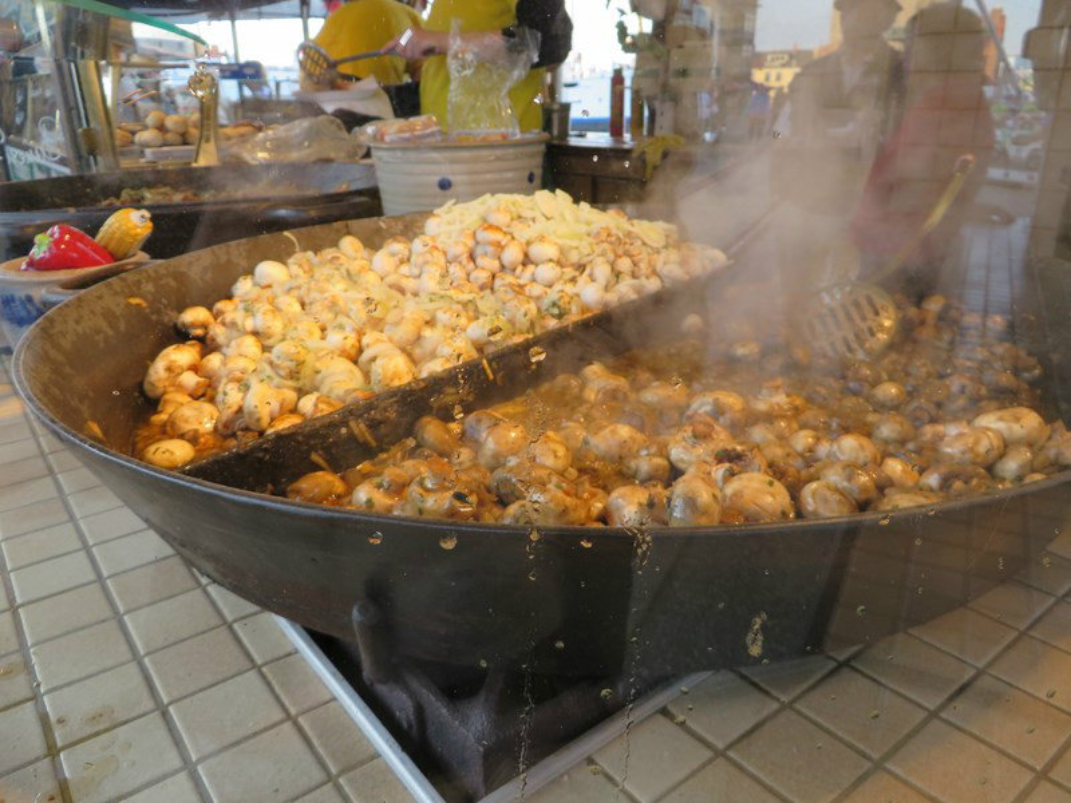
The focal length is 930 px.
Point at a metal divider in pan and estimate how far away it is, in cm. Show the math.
Location: (463, 384)
Edges: (194, 477), (769, 220)
Size in the image = √((769 − 194)² + (477 − 220)²) = 630 px
Real size ≈ 83.4 cm
Depth = focal length × real size / size in the image = 930 × 83.4 / 630 = 123.1 cm
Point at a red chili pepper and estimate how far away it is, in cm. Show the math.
Location: (66, 250)
Edges: (30, 252), (107, 250)
Size in the image = √((107 − 30)² + (252 − 250)²) = 77 px
Real size ≈ 12.9 cm
Depth = focal length × real size / size in the image = 930 × 12.9 / 77 = 155.8 cm
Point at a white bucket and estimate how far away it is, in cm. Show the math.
Location: (455, 171)
Edges: (379, 180), (542, 161)
Size in the image = √((542 − 379)² + (180 − 161)²) = 164 px
Real size ≈ 32.4 cm
Depth = focal length × real size / size in the image = 930 × 32.4 / 164 = 183.7 cm
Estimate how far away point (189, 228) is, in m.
1.803
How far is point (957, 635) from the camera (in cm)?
105.1
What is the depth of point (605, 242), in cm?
159.4
